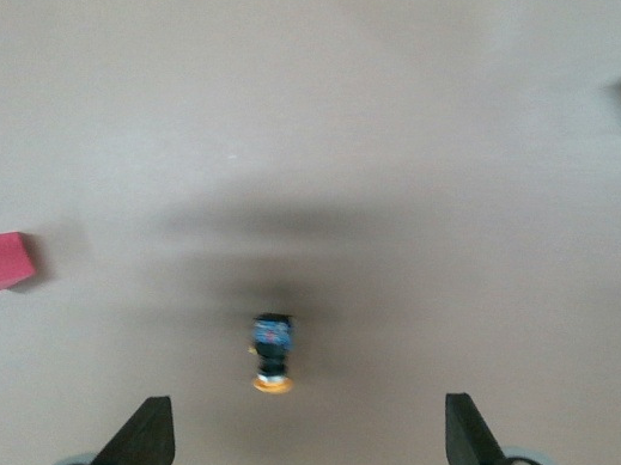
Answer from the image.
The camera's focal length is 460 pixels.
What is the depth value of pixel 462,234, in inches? It's 17.1in away.
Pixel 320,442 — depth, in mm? Looks like 513mm.
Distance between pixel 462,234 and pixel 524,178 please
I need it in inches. Around 3.0in.
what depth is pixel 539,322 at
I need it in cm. It's roughly 42.2cm from the lens.
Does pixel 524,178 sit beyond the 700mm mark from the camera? no
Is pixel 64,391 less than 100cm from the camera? yes
